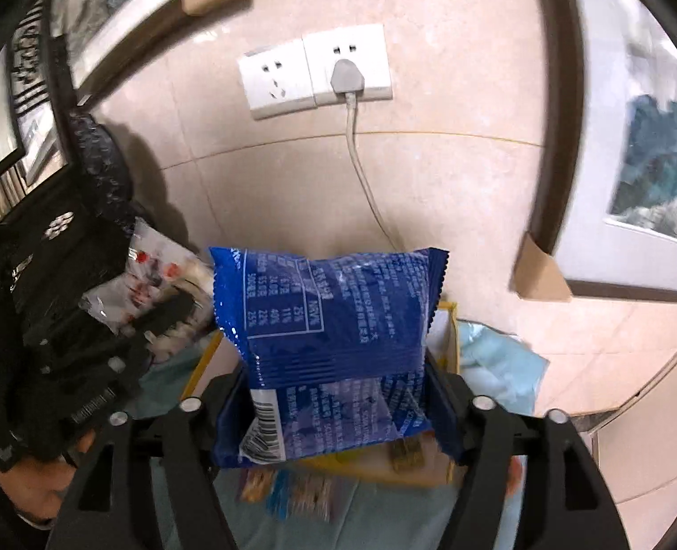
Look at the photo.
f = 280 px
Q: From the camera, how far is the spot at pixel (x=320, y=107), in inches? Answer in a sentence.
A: From the look of it, the spot at pixel (x=320, y=107) is 10.6 in from the camera.
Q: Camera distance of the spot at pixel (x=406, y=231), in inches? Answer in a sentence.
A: In camera coordinates, the spot at pixel (x=406, y=231) has a depth of 13.9 in.
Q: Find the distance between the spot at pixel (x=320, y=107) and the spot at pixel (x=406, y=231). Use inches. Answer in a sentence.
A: A straight line from the spot at pixel (x=320, y=107) to the spot at pixel (x=406, y=231) would be 7.6 in long.
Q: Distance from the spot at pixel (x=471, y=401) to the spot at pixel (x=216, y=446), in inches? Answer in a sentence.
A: The estimated distance from the spot at pixel (x=471, y=401) to the spot at pixel (x=216, y=446) is 3.1 in.
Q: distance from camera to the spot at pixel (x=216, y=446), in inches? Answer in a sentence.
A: The z-distance from the camera to the spot at pixel (x=216, y=446) is 2.4 in.
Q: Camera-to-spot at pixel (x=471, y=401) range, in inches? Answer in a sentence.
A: In this image, the depth of the spot at pixel (x=471, y=401) is roughly 2.8 in.
